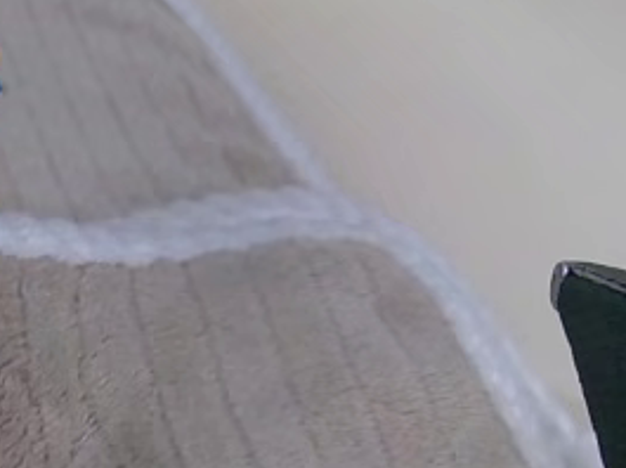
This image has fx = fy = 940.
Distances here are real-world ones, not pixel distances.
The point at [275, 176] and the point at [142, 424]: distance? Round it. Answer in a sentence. Measured point to point, the point at [275, 176] and the point at [142, 424] are 10 cm apart.
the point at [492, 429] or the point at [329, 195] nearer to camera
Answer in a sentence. Out of the point at [492, 429] and the point at [329, 195], closest to the camera is the point at [492, 429].
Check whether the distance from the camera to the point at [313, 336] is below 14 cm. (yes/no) No
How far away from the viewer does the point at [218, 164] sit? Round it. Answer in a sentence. The point at [218, 164] appears at a camera distance of 27 cm.
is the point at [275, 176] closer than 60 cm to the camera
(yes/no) Yes
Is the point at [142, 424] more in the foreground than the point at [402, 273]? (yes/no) Yes
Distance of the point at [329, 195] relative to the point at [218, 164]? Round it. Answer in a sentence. The 3D distance between the point at [218, 164] and the point at [329, 195] comes to 3 cm.
